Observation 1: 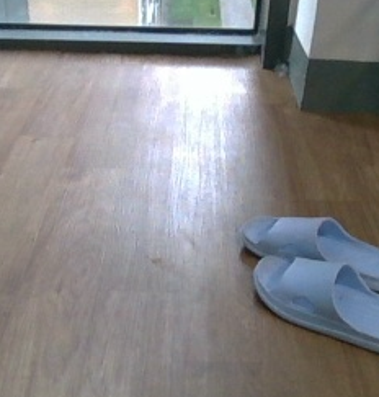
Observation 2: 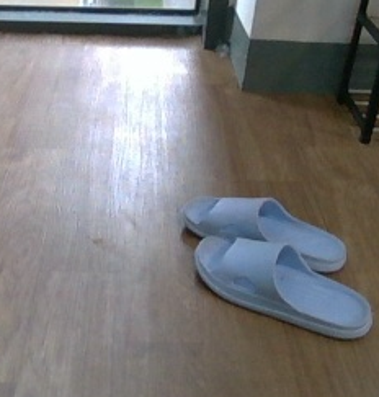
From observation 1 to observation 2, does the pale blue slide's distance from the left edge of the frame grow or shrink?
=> shrink
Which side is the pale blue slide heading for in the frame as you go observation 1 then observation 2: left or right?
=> left
